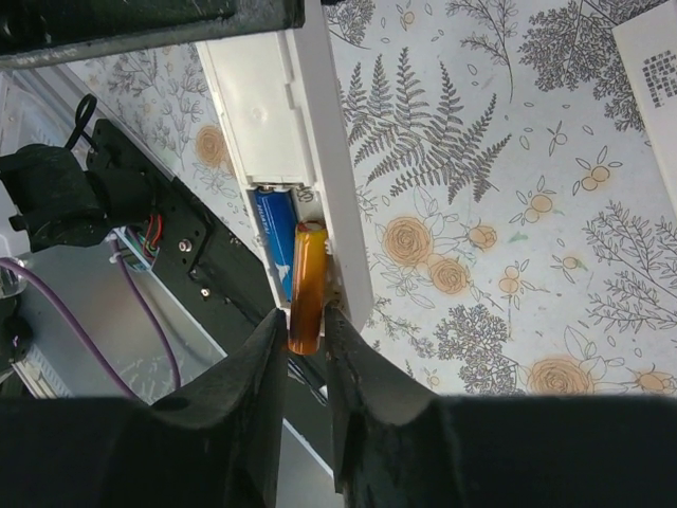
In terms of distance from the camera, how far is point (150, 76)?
0.457 m

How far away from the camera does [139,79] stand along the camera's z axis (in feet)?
1.533

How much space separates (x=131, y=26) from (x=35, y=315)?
0.773m

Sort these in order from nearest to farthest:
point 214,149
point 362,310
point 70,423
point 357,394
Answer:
point 70,423, point 357,394, point 362,310, point 214,149

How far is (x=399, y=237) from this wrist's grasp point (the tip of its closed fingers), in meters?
0.225

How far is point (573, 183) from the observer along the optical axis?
0.297 meters

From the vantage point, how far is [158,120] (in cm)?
46.7

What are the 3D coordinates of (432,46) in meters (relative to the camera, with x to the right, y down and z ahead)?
(0.063, -0.143, 0.319)

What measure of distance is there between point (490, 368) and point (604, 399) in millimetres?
339

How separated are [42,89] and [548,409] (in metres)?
0.687

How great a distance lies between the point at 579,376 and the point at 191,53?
16.56 inches

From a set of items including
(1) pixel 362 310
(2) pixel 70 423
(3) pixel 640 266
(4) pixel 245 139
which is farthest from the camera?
(3) pixel 640 266

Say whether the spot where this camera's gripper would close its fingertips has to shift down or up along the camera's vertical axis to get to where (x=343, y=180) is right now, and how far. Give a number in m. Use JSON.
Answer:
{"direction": "up", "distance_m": 0.041}

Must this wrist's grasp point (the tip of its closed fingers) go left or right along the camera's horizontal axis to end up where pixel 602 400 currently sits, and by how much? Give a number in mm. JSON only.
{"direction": "right", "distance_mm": 31}

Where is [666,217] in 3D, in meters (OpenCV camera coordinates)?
(0.191, -0.021, 0.279)

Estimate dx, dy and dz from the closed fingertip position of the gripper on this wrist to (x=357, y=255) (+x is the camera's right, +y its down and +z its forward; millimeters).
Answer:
(17, -19, 1)

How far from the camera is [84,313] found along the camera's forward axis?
0.626 meters

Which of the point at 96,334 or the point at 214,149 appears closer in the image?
the point at 214,149

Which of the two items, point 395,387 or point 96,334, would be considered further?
point 96,334

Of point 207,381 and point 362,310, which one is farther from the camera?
point 362,310

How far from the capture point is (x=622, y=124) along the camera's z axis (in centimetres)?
27.8

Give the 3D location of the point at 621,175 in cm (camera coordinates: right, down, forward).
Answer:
(16.9, -4.7, 28.5)

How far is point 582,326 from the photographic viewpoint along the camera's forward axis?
1.031 ft

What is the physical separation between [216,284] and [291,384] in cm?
13.0

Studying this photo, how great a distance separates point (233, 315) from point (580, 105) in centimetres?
35.1

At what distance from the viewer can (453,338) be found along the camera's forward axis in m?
0.361

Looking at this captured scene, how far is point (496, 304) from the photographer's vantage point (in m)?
0.339
